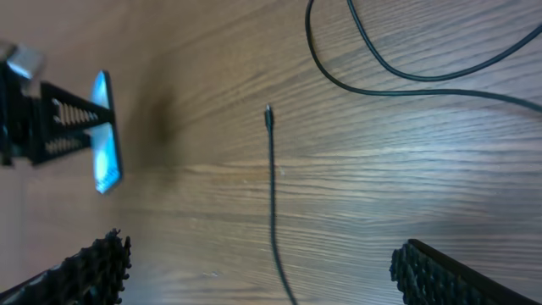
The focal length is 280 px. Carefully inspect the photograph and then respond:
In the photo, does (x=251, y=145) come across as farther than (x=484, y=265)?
Yes

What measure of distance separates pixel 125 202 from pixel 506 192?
56.3 cm

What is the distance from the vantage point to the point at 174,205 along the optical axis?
452 millimetres

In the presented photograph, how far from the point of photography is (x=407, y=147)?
0.900ft

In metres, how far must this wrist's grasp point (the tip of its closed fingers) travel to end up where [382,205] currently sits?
0.223

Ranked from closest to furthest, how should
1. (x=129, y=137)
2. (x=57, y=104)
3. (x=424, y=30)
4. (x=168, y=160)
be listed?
(x=424, y=30) < (x=57, y=104) < (x=168, y=160) < (x=129, y=137)

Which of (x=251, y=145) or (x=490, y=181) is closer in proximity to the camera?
(x=490, y=181)

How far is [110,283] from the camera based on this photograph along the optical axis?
84 mm

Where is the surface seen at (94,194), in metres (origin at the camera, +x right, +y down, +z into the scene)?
(-0.377, 0.094, 0.592)

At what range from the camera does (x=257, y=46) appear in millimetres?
384

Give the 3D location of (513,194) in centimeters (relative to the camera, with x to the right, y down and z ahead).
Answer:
(20.6, 3.6, 22.9)

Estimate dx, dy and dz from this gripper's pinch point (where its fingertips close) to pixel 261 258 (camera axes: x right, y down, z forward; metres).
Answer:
(-0.009, 0.105, 0.261)

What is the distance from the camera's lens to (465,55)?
10.00 inches

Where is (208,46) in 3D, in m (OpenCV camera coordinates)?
(-0.095, -0.167, 0.436)

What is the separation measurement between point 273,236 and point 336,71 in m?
0.215

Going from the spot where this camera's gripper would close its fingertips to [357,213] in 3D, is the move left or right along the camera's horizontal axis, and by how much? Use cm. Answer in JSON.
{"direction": "right", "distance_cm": 9.6}

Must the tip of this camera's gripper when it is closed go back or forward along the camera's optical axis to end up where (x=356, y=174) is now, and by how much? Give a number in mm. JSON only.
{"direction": "forward", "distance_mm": 204}

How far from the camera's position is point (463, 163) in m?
0.249

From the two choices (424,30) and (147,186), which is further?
(147,186)

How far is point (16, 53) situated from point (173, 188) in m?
0.260

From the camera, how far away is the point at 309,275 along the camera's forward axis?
319 mm

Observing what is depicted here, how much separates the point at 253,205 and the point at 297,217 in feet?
0.215

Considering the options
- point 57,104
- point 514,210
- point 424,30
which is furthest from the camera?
point 57,104

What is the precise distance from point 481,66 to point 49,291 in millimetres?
323

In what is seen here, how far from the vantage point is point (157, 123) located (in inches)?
19.32

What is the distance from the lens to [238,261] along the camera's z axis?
374 mm

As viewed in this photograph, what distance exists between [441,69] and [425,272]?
0.246m
